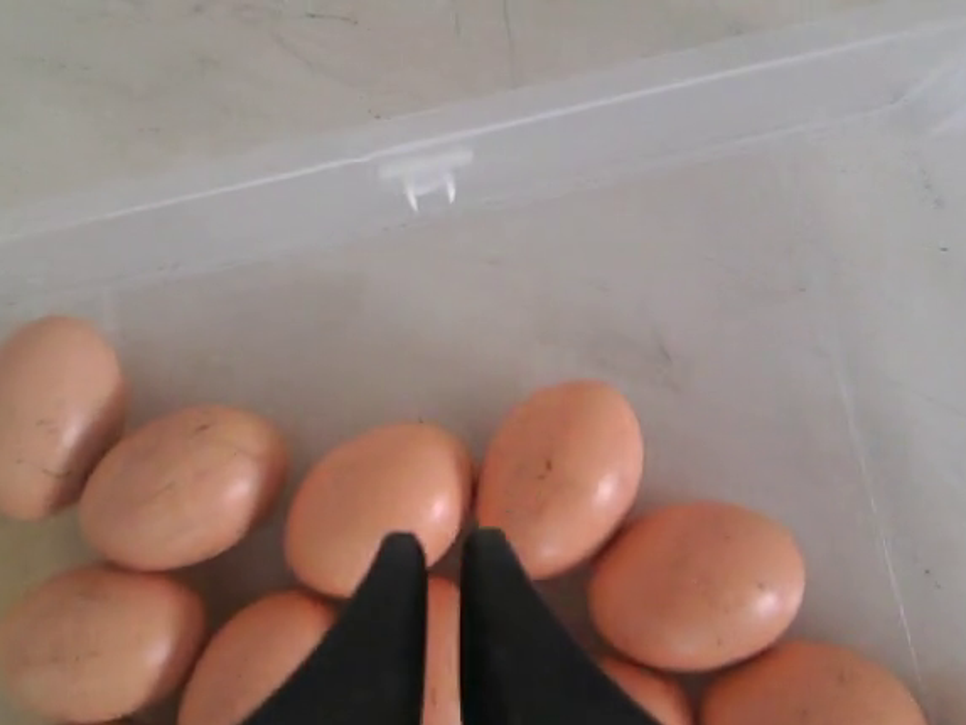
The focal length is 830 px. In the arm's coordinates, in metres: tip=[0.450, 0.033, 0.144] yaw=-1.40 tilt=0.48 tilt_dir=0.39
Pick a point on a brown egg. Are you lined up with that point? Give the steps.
Brown egg: at (44, 412)
Going straight down, the gripper lands at: (482, 529)
Offset right in the image: about -0.120 m
Offset up in the image: about 0.030 m
Image right, in the arm's axes = (cos(yaw), sin(yaw)) = (cos(-1.40), sin(-1.40)) = (0.170, -0.985)
Image up, in the arm's axes = (-sin(yaw), cos(yaw)) = (0.985, 0.170)
Move = offset right * image right + offset up * image up = -0.120 * (0.170, -0.985) + 0.030 * (0.985, 0.170) = (0.009, 0.123) m
New position = tip + move = (0.450, 0.033) + (0.009, 0.123) = (0.459, 0.156) m
Length of the move = sqrt(0.009^2 + 0.123^2) = 0.123 m
Lined up (within 0.02 m)? 0.123 >= 0.02, so no
